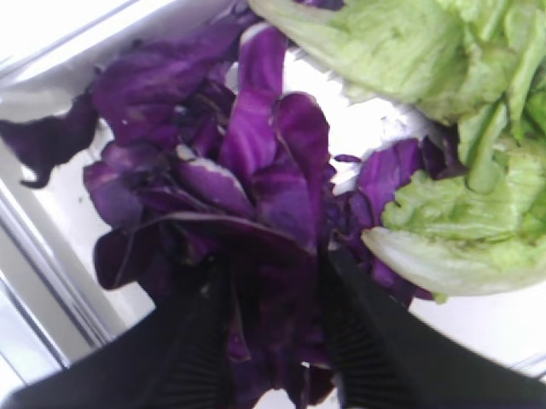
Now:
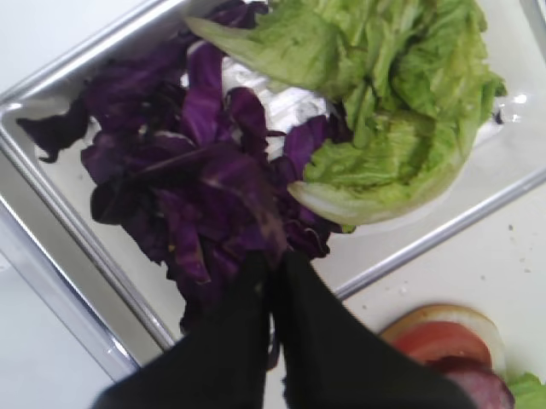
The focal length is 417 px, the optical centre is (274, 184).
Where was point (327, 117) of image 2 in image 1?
[420, 141]
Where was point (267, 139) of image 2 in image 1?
[335, 165]
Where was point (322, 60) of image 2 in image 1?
[430, 63]
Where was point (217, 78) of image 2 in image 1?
[278, 78]
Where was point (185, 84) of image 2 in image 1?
[233, 83]
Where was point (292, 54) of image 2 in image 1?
[388, 51]
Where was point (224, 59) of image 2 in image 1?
[290, 51]
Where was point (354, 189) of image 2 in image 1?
[455, 244]
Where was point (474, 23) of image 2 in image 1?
out of view
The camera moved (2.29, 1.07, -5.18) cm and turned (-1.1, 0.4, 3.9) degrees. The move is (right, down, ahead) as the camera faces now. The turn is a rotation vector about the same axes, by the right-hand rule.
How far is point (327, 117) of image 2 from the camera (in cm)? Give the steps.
In image 1: (420, 141)
Lens distortion: small
Corrected for the turn = (420, 141) rotated by (1.1, -0.4, -3.9) degrees = (414, 123)
Shift in x = 414 − 327 = 87 px
Pixels from centre = 414 − 274 = 140 px
Depth = (focal length × move right − pixels from centre × move ahead) ÷ shift = (417 × 2.29 − 140 × (-5.18)) ÷ 87 = (954.93 − (-725.2)) ÷ 87 = 1680.13 ÷ 87 = 19.3 cm
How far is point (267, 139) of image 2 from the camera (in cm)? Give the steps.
In image 1: (335, 165)
Lens distortion: small
Corrected for the turn = (335, 165) rotated by (1.1, -0.4, -3.9) degrees = (330, 153)
Shift in x = 330 − 267 = 63 px
Pixels from centre = 330 − 274 = 56 px
Depth = (focal length × move right − pixels from centre × move ahead) ÷ shift = (417 × 2.29 − 56 × (-5.18)) ÷ 63 = (954.93 − (-290.08)) ÷ 63 = 1245.01 ÷ 63 = 19.8 cm
